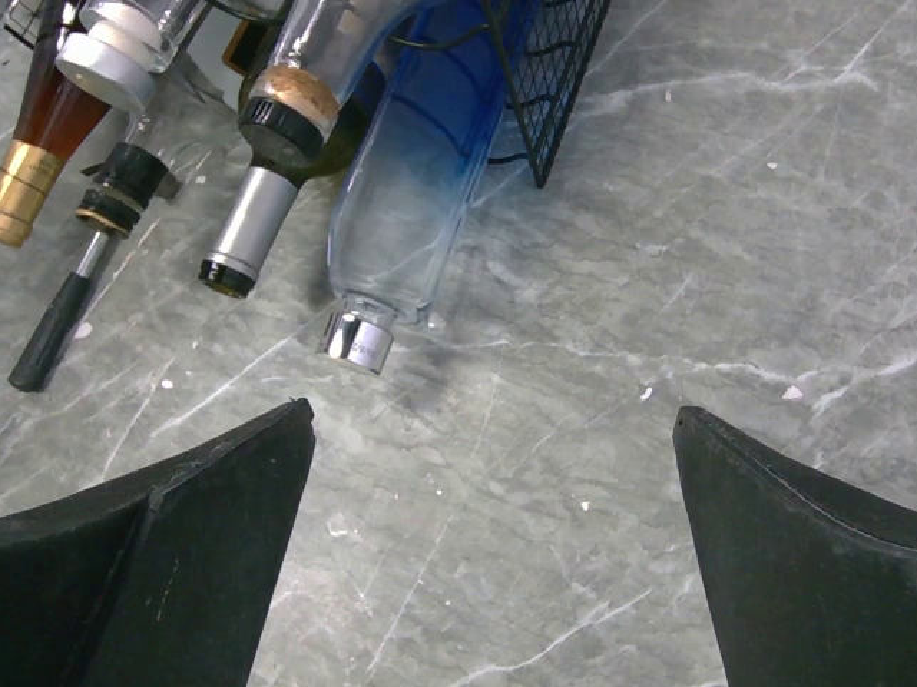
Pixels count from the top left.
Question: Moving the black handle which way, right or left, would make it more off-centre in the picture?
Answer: left

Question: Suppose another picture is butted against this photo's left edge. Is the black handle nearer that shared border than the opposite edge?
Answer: yes

